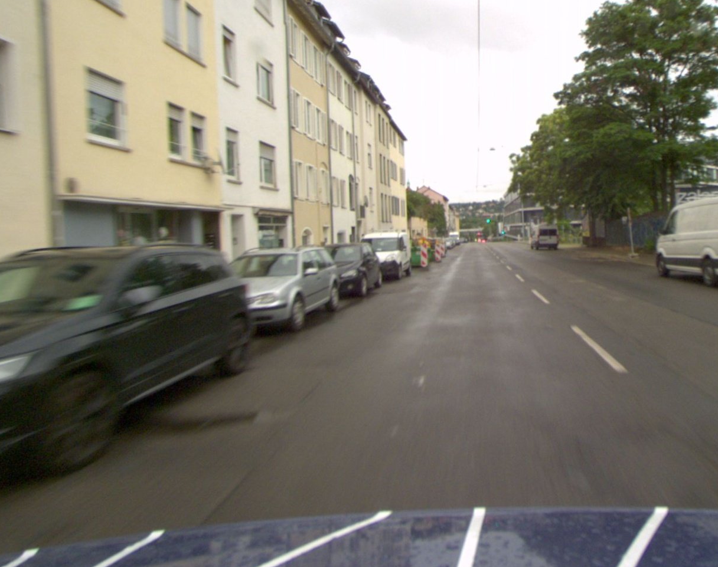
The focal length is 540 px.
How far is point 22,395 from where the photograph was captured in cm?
403

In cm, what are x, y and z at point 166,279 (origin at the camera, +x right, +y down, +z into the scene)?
(-181, -7, 592)

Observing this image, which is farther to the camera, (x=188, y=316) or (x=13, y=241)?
(x=13, y=241)

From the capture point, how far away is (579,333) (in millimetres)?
9058

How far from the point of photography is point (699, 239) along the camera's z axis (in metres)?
12.6

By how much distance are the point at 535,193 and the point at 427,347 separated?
3682cm

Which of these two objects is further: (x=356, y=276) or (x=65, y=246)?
(x=356, y=276)

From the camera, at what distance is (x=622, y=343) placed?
26.2 feet

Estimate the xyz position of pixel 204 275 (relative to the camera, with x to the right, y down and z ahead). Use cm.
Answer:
(-169, -12, 691)

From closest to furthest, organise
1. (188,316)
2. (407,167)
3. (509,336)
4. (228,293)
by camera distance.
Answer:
1. (188,316)
2. (228,293)
3. (509,336)
4. (407,167)

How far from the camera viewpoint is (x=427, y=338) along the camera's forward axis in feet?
29.5

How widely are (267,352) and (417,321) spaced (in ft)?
10.3

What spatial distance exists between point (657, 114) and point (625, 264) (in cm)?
788

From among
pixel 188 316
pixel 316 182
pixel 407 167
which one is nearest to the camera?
pixel 188 316

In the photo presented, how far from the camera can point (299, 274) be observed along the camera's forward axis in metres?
10.5

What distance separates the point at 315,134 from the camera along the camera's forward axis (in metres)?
27.5

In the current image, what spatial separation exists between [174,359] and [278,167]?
18.0 meters

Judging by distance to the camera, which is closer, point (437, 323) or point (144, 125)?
point (437, 323)

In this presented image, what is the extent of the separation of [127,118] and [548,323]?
10.5 meters

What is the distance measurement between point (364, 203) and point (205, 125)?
874 inches

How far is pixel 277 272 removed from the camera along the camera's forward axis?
40.6ft

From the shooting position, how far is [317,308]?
11.1m

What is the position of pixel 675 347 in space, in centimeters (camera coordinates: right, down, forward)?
(465, 97, 718)
